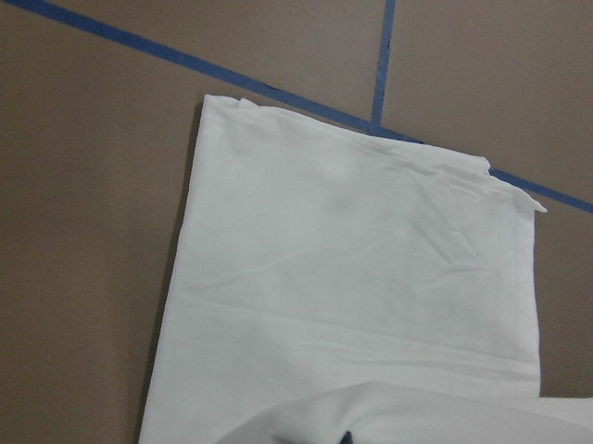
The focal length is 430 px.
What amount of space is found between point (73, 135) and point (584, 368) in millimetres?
511

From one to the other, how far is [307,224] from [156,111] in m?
0.136

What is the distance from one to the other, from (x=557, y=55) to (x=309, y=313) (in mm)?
411

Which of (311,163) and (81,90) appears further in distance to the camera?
(311,163)

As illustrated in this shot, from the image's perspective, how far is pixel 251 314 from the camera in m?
0.309

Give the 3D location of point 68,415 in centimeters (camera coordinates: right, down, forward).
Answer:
(-13.9, 11.7, 26.1)

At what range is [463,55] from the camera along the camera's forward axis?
42.2cm

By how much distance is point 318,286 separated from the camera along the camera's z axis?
331 millimetres

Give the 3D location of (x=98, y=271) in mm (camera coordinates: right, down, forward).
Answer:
(-126, 30, 275)

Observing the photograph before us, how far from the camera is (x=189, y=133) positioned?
1.003 feet

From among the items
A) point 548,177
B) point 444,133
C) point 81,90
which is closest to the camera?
point 81,90

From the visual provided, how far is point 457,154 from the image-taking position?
1.310ft

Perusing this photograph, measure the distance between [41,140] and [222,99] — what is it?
0.400 ft

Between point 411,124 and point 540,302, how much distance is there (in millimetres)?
220

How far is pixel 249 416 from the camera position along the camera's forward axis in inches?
11.83

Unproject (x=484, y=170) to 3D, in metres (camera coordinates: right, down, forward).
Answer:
(0.179, -0.052, 0.411)

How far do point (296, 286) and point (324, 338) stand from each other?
46mm

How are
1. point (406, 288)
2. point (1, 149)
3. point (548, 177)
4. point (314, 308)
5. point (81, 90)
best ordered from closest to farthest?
point (1, 149)
point (81, 90)
point (314, 308)
point (406, 288)
point (548, 177)

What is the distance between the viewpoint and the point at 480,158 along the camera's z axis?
1.349 ft

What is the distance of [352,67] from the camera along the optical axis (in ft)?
1.200

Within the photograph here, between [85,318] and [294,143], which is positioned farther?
[294,143]

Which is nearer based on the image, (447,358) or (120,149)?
(120,149)

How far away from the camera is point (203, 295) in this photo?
0.976 feet
